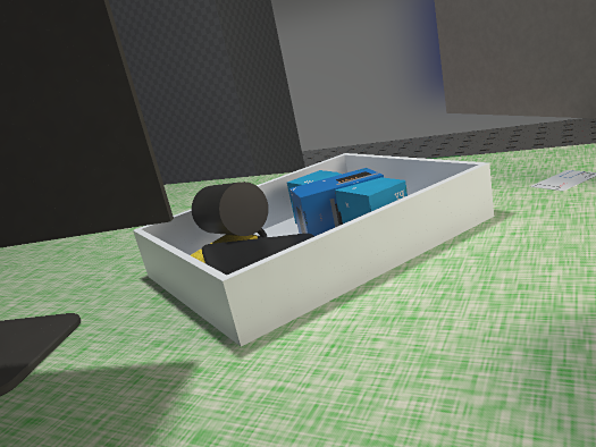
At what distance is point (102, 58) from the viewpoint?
46.6cm

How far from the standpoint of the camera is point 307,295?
569 millimetres

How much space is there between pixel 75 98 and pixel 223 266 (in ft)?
0.837

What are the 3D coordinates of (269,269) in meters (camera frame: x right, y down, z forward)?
(-0.029, 0.047, 0.537)

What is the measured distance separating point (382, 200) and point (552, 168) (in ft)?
1.151

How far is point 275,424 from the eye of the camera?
40.9 centimetres

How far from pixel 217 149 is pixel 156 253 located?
1930 millimetres

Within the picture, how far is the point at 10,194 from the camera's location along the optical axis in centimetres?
53.0

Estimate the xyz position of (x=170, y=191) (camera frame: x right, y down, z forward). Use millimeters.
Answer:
(-321, -81, 1321)

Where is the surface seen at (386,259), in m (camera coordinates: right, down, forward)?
(0.104, 0.043, 0.626)

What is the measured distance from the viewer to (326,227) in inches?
29.42

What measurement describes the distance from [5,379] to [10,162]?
0.230 meters

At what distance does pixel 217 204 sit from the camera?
2.241 ft

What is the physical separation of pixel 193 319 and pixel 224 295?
113 mm

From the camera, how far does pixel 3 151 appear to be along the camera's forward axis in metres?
0.514

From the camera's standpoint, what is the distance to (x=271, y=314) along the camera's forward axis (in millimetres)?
547

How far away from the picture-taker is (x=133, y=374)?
52.1cm
